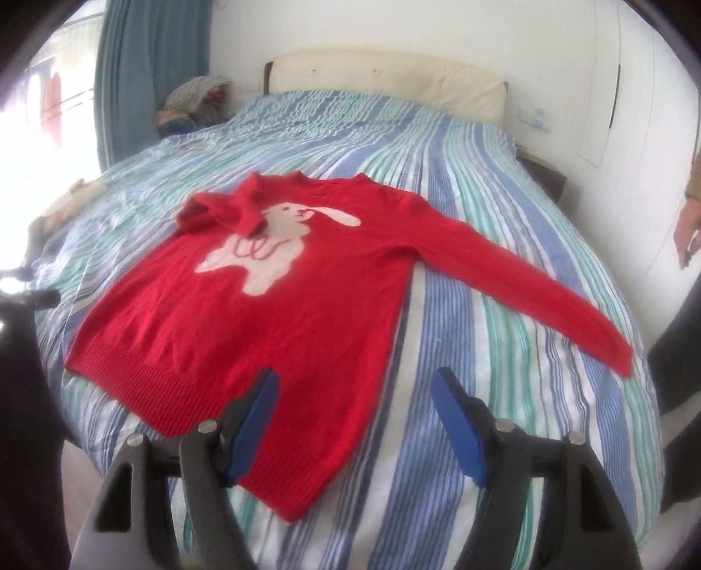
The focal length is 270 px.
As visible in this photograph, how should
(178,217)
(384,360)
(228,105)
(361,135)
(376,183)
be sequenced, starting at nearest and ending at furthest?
(384,360), (178,217), (376,183), (361,135), (228,105)

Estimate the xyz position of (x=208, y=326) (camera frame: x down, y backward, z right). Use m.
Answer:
(0.023, -0.222, -0.133)

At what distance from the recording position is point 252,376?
194 millimetres

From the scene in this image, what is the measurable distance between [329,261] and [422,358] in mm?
149

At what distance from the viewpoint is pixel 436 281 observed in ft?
0.97

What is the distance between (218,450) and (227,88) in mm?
2765

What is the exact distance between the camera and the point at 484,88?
1.11m

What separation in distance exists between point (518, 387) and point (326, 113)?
1.58 meters

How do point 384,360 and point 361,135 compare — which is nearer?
point 384,360

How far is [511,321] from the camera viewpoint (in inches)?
9.97

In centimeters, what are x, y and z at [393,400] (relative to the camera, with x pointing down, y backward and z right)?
(7.5, -19.4, 3.0)

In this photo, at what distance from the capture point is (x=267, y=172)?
1.719ft

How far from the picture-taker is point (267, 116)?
131.1 centimetres

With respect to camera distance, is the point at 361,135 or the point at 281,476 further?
the point at 361,135

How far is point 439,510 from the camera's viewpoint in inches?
5.35

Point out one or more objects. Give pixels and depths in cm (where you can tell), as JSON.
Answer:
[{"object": "small red sweater", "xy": [272, 316], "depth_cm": 23.7}, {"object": "cream headboard", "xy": [386, 79], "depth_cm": 125.1}, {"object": "striped bed", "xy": [504, 395], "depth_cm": 19.6}, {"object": "chest", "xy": [327, 248], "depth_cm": 31.8}, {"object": "blue curtain", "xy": [145, 66]}]

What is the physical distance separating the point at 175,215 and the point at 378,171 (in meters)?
0.42

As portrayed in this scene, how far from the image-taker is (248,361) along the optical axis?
0.666ft
